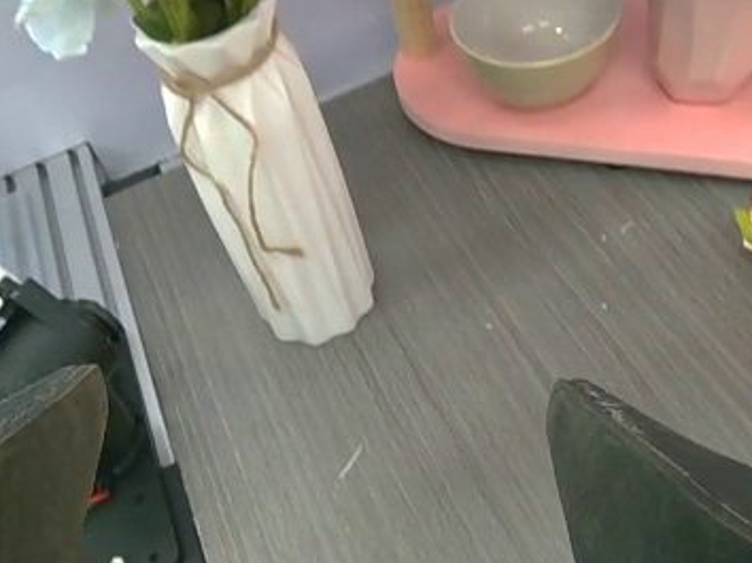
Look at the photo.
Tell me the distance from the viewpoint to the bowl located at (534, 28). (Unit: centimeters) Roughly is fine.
60 cm.
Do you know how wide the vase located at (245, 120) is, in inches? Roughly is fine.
3 in.
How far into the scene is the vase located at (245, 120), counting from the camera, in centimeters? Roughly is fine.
40 cm.
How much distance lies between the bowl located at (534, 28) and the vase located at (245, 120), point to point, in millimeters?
296 mm.
